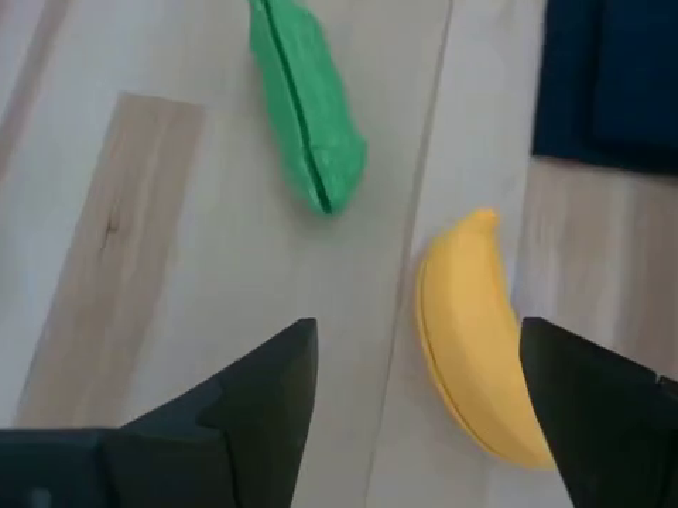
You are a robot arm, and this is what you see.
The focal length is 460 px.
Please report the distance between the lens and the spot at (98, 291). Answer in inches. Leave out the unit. 7
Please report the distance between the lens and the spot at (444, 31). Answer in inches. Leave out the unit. 8
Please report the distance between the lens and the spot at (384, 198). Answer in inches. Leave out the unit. 8
